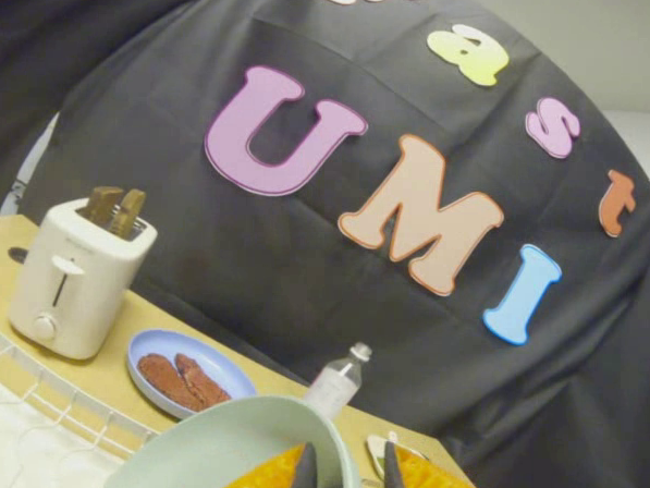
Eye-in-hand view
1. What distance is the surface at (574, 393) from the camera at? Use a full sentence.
The surface at (574, 393) sits 86.7 cm from the camera.
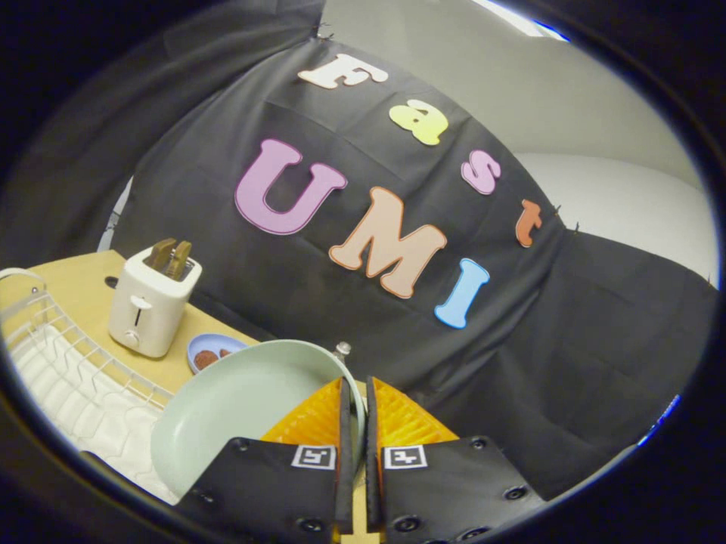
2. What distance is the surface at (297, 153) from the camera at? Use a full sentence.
The surface at (297, 153) sits 69.8 cm from the camera.
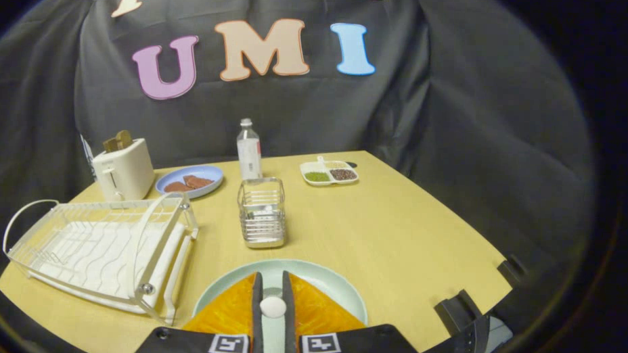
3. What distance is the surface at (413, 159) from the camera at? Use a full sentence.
The surface at (413, 159) sits 106.5 cm from the camera.
